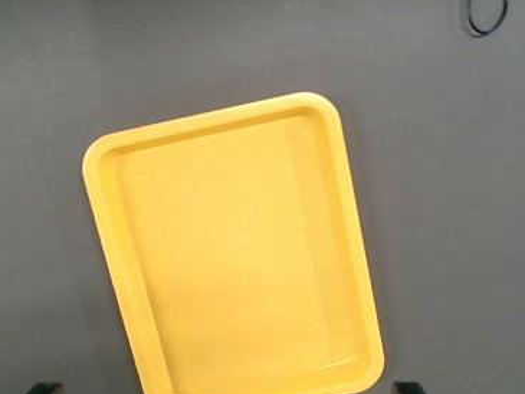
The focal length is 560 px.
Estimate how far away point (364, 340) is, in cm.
61.9
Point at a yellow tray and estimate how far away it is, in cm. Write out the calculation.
Location: (226, 214)
Edge pixels: (115, 288), (360, 235)
Apparent size = sqrt((360 - 115)**2 + (288 - 235)**2) = 251 px
Physical size ~ 26.3 cm
Depth = focal length * physical size / apparent size = 560 * 26.3 / 251 = 58.7 cm
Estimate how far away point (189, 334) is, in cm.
62.7
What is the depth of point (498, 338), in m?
0.64
